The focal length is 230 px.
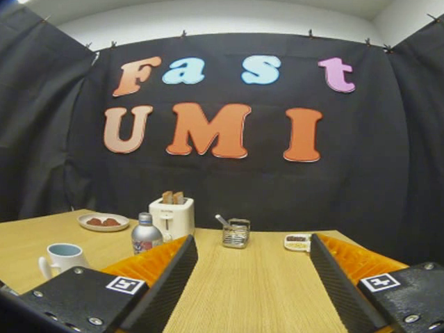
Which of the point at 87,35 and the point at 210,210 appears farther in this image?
the point at 87,35

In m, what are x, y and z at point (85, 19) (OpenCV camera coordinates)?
(-1.628, -1.843, 1.650)

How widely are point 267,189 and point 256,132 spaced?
0.286 m

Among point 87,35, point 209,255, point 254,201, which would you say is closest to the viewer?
point 209,255

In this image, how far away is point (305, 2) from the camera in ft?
5.010

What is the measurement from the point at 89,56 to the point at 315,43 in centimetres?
139.3

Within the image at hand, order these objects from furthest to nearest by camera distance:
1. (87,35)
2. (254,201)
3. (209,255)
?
1. (87,35)
2. (254,201)
3. (209,255)

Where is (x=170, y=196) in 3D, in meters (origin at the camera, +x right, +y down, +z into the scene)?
(-0.180, 0.119, 0.772)

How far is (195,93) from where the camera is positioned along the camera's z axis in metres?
1.013

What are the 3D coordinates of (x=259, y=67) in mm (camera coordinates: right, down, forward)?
(169, -546, 982)

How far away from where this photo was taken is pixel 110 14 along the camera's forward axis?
1613 mm

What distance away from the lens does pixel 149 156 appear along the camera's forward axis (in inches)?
40.57

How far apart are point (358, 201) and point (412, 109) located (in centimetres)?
60.2

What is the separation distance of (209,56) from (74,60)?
0.879 metres

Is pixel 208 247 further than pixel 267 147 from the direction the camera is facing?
No

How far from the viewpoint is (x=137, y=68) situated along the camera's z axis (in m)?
1.090

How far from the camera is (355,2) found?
1335 mm

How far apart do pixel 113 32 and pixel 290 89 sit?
5.813 feet

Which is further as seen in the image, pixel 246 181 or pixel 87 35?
pixel 87 35

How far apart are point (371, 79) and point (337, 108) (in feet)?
1.007

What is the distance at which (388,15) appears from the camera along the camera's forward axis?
1208mm

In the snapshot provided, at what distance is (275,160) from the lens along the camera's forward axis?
3.078 ft

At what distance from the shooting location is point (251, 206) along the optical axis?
94.3 centimetres
